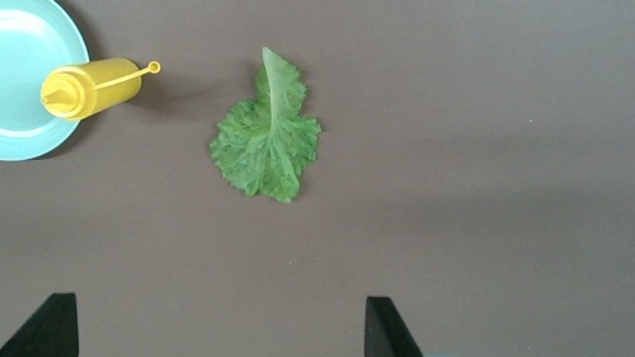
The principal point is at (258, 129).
<question>Tell me where the yellow squeeze bottle is, measured from the fingertips: x, y, z in millimetres, camera axes x forward, y left, z up.</question>
<answer>(239, 139, 90)</answer>
<question>Assuming camera axes x forward, y left, z up, what's the position vector of the leaf with respect to the gripper fingertips, in millimetres?</question>
<answer>(384, -18, 42)</answer>
